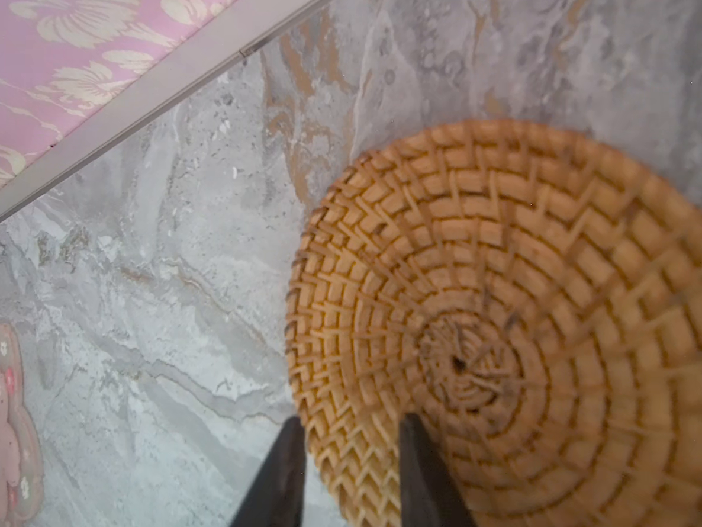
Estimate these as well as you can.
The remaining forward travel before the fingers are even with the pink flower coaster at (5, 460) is 11.5 centimeters.
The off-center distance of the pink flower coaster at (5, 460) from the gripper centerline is 23.6 centimeters left.
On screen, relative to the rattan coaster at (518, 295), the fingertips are lower.
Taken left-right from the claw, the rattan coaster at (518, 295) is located 3.6 centimeters right.
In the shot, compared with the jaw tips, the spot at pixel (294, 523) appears lower.
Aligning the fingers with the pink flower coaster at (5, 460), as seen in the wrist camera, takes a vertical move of 18.2 centimeters down.
